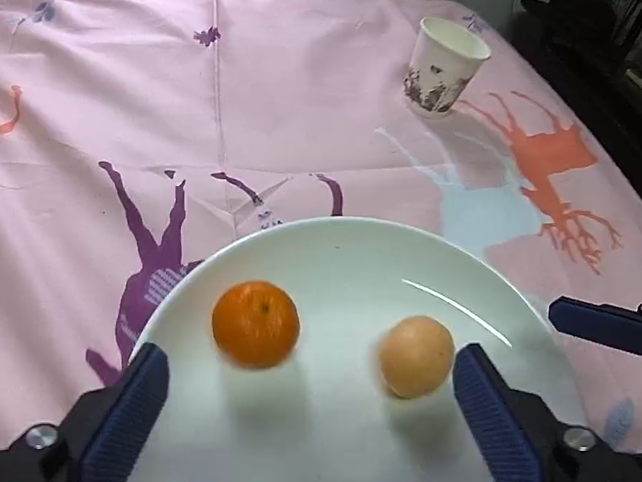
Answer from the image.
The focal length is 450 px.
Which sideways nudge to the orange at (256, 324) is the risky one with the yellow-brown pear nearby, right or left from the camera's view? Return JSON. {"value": "right"}
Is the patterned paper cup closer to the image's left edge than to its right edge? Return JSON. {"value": "no"}
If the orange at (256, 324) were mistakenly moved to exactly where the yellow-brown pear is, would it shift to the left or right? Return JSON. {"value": "right"}
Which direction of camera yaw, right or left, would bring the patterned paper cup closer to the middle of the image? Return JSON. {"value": "right"}
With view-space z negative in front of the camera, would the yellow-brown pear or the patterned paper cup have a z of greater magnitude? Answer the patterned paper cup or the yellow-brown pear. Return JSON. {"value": "the patterned paper cup"}
